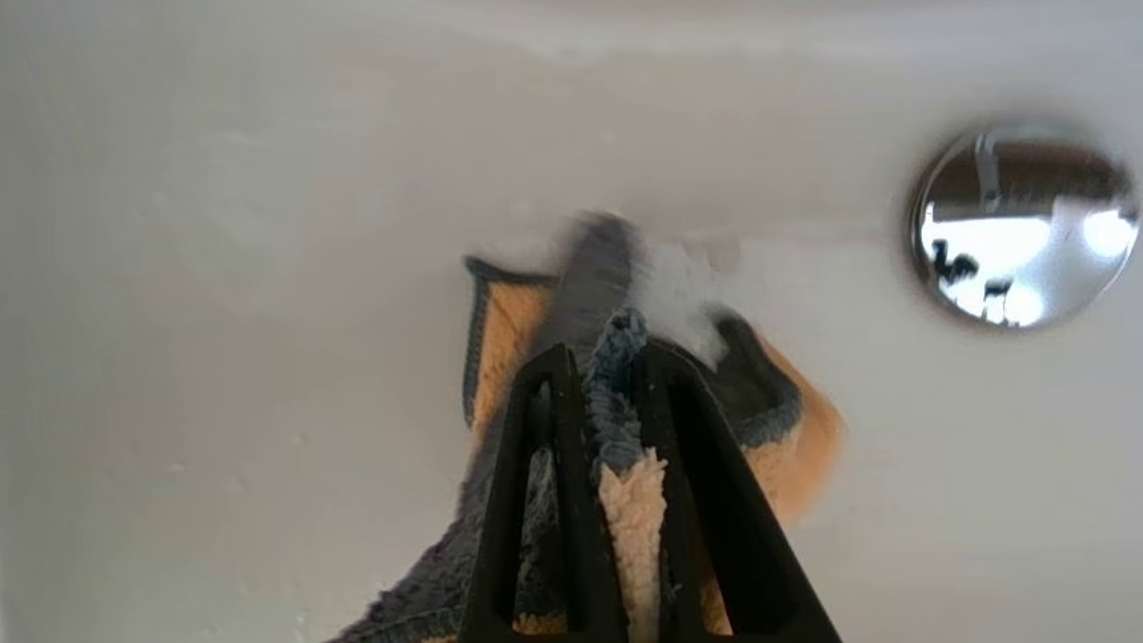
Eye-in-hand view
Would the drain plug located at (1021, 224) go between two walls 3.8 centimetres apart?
No
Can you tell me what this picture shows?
A black two-fingered gripper pinches a fuzzy grey and orange cloth over a pale, smooth surface that looks like a sink basin, with a shiny round metal cap off to the right.
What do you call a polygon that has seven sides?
A polygon with seven sides is called a heptagon.
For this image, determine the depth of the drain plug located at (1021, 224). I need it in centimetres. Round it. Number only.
28
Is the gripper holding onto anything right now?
Yes, it has a fold of grey and orange fuzzy cloth pinched between its fingers.
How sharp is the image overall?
It's fairly soft, with parts of the cloth blurred.
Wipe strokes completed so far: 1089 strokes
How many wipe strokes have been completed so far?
1089 strokes
